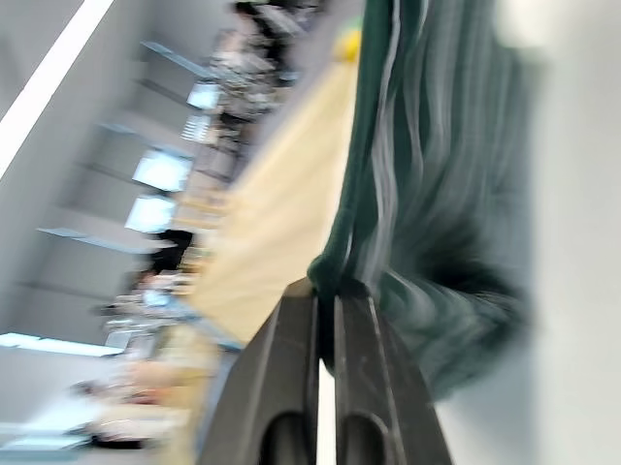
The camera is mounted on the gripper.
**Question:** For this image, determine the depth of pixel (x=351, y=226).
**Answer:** 3 inches

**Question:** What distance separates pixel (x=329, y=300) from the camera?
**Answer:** 3 inches

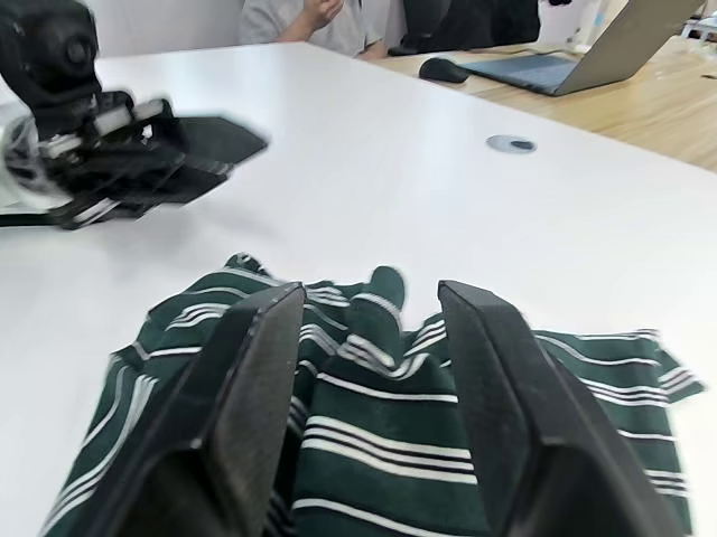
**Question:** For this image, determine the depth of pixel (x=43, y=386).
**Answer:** 7 inches

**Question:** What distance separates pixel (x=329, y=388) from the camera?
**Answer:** 5 inches

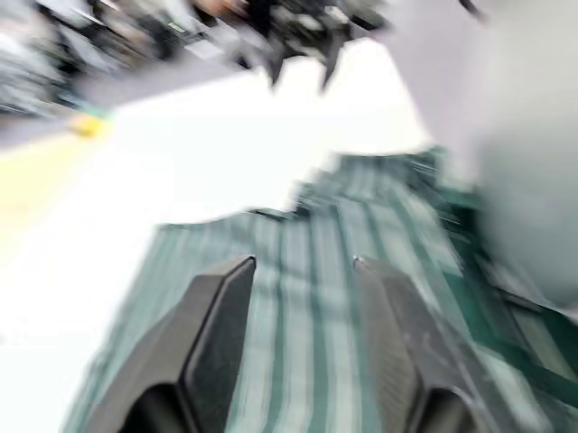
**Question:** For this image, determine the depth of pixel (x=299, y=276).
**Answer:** 11 inches

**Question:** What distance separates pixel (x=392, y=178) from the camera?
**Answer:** 14 inches

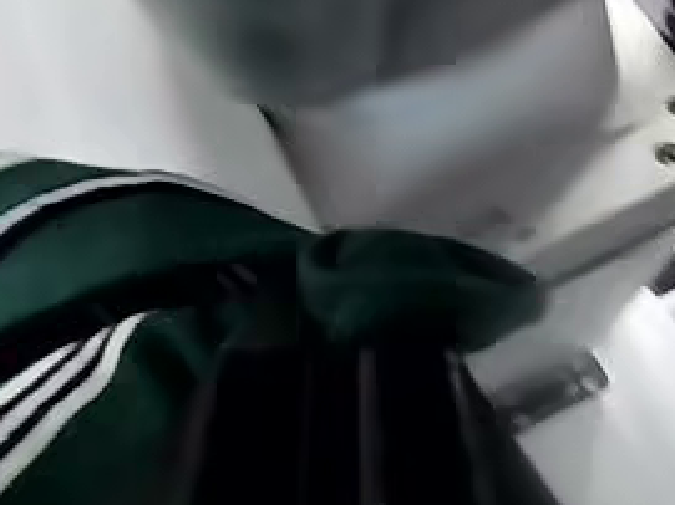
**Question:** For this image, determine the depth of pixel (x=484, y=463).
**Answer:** 3 inches

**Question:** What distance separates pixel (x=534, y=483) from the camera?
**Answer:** 3 inches

